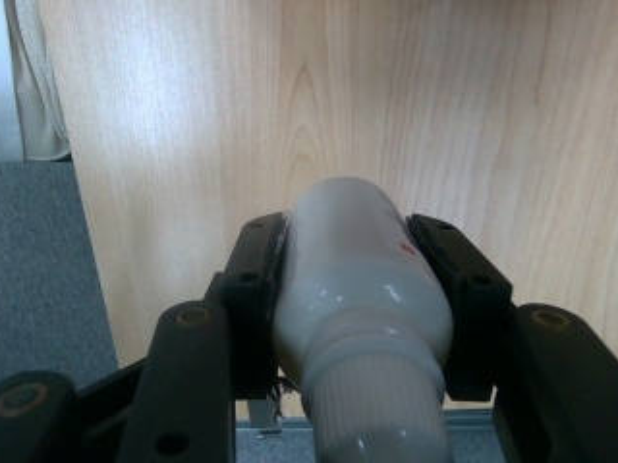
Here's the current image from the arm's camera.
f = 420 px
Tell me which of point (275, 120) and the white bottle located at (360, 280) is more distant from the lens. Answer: point (275, 120)
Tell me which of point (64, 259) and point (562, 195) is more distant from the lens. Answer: point (64, 259)
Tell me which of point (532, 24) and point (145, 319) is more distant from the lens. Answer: point (145, 319)
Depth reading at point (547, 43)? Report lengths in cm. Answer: 21.8
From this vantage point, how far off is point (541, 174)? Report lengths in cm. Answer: 24.8
